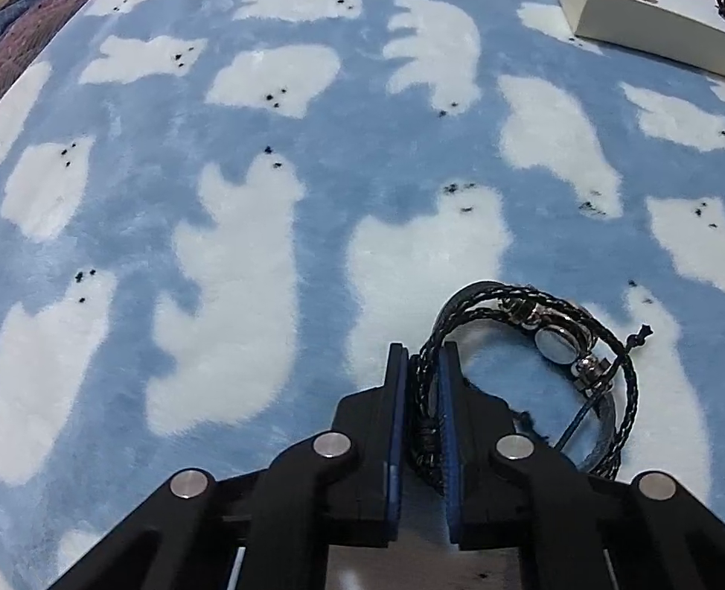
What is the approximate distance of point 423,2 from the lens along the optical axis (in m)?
0.221

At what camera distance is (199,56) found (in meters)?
0.198

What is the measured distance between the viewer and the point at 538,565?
51mm

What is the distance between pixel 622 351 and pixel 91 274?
181 millimetres

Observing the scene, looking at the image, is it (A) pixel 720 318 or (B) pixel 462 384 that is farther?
(A) pixel 720 318

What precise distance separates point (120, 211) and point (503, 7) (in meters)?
0.232

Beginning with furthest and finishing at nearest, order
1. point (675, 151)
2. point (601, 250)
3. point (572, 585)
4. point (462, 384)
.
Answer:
point (675, 151), point (601, 250), point (462, 384), point (572, 585)

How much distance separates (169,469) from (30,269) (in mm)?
99

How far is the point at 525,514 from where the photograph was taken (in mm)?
65

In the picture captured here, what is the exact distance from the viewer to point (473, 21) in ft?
0.703

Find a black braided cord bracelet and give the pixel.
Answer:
(540, 343)

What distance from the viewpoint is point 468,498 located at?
6.9 centimetres

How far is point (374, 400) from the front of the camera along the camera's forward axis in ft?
0.314

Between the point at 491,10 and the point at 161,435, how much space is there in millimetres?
263

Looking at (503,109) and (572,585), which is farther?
(503,109)

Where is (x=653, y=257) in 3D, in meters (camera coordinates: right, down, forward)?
(0.111, -0.012, 0.152)

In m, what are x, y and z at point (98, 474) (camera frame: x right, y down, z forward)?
(-0.083, 0.057, 0.119)

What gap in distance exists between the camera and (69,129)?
0.179m
